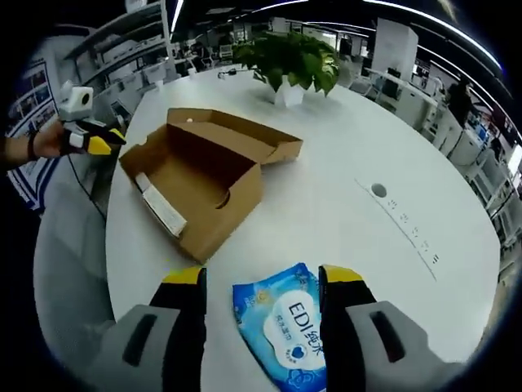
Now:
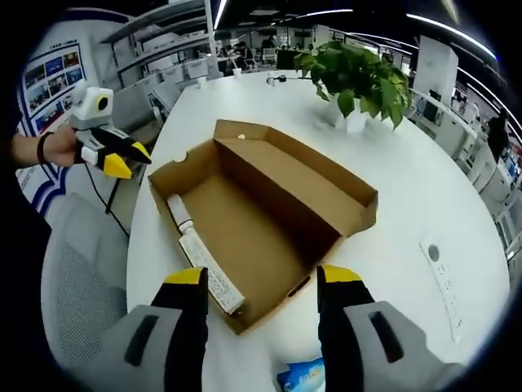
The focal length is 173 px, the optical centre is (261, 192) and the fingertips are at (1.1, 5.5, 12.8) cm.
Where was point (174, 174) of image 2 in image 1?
[139, 154]
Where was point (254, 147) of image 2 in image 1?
[200, 126]
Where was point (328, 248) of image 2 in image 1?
[245, 171]
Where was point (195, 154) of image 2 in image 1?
[153, 136]
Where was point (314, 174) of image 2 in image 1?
[247, 138]
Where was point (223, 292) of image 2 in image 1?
[173, 220]
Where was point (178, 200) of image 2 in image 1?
[143, 175]
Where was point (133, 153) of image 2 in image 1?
[111, 136]
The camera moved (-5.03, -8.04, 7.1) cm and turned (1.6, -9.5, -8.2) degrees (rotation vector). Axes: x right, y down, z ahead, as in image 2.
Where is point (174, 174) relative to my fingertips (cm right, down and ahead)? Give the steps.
In image 1: (139, 154)
Lens distortion: too large to triangulate
Depth by eye ≈ 29.9 cm
Right of the camera ≈ -16.6 cm
Down from the camera ≈ -3.5 cm
Offset = (right, down, depth) − fingertips = (-16.6, -3.5, 29.9) − (1.1, 5.5, 12.8) = (-17.7, -9.0, 17.1) cm
Would the fingertips close on that exact spot? no
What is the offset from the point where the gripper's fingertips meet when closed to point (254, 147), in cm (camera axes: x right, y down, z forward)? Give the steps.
In image 1: (200, 126)
Lens distortion: too large to triangulate
Depth by eye ≈ 34.6 cm
Right of the camera ≈ -1.4 cm
Down from the camera ≈ -9.3 cm
Offset = (right, down, depth) − fingertips = (-1.4, -9.3, 34.6) − (1.1, 5.5, 12.8) = (-2.5, -14.8, 21.8) cm
Would the fingertips close on that exact spot? no
